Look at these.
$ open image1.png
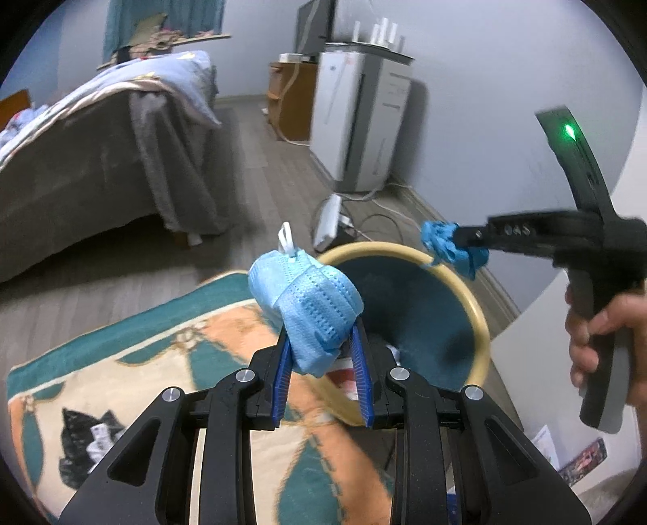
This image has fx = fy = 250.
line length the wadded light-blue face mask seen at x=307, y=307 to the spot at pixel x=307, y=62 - 1487 millimeters
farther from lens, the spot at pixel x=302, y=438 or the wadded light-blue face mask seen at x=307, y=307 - The spot at pixel x=302, y=438
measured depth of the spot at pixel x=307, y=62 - 1037 millimeters
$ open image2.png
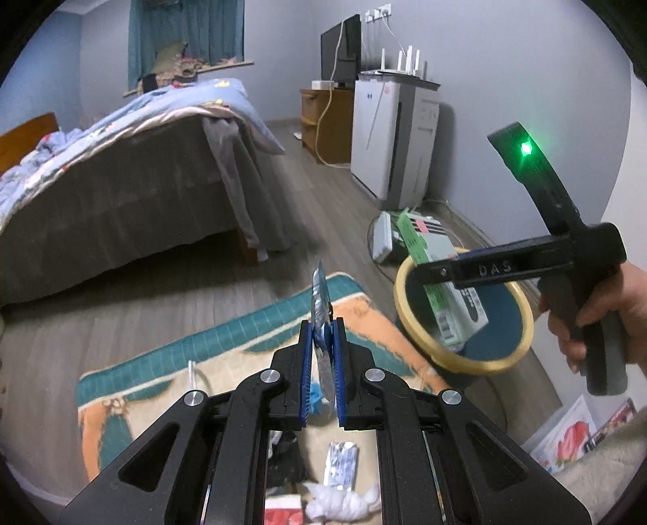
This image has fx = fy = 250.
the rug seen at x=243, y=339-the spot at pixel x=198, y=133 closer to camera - The rug seen at x=243, y=339
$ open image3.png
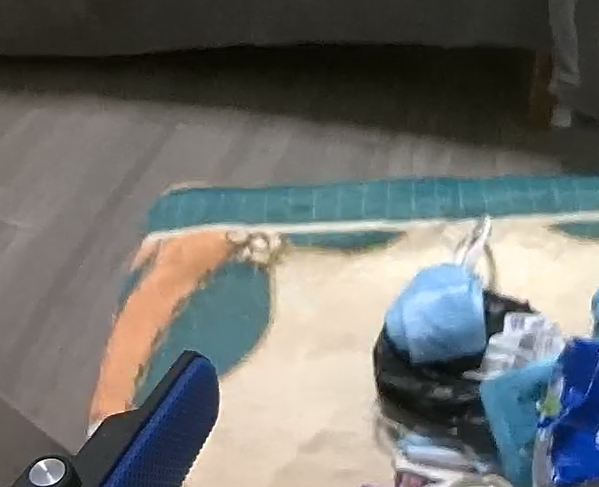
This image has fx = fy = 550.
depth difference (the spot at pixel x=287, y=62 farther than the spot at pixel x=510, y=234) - 652 millimeters
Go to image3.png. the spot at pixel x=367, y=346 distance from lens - 348 millimeters
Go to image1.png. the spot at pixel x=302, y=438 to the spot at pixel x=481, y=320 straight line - 265 millimeters
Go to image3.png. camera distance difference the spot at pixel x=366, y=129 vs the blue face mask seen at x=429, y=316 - 570 millimeters
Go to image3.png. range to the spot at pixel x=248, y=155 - 861 millimeters
